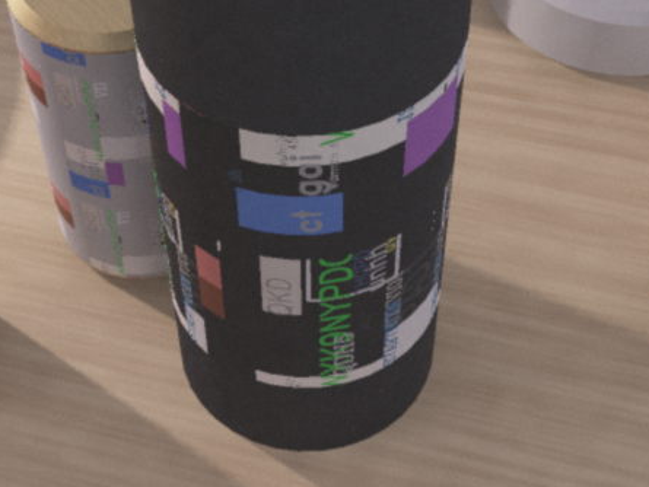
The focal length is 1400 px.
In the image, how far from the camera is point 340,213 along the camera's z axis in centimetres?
36.3

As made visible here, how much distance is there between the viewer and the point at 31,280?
0.502 m

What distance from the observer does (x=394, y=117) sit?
1.122 ft

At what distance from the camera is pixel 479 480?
455 millimetres

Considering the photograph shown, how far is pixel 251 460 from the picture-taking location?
0.459 metres

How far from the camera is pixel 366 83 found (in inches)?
12.90

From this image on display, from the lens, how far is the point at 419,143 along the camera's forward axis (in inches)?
14.09
